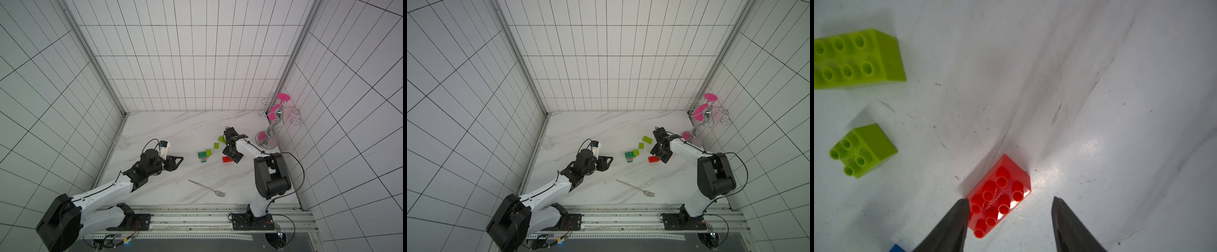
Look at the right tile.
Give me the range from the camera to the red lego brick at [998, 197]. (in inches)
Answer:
around 4.6 in
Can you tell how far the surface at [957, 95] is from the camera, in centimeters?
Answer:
around 12.1 cm
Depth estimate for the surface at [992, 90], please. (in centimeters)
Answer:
around 11.8 cm
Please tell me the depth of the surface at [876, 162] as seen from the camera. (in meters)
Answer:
around 0.120 m
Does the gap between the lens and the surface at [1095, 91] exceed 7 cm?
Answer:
yes
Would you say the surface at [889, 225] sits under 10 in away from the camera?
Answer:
yes
